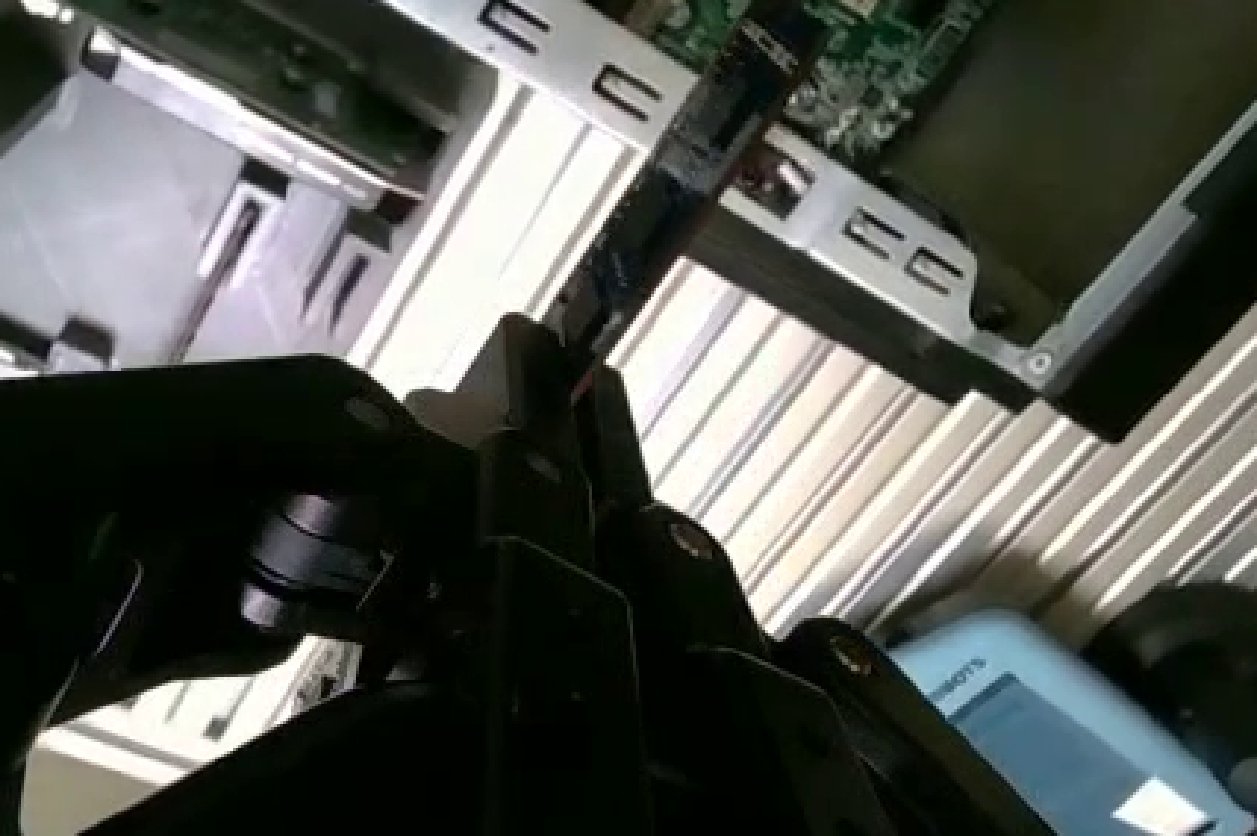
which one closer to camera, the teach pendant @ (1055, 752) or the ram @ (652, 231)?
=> the ram
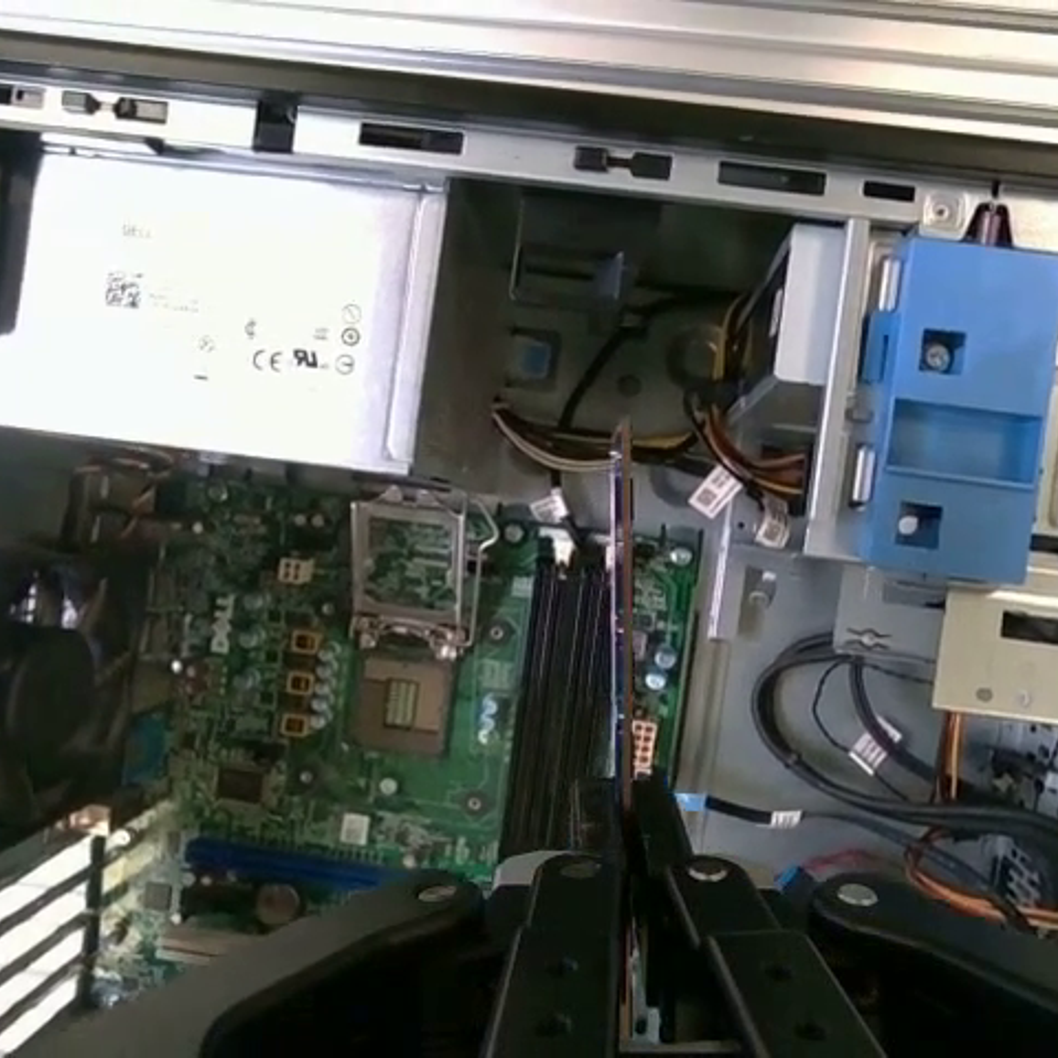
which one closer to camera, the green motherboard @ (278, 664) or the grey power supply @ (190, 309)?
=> the grey power supply
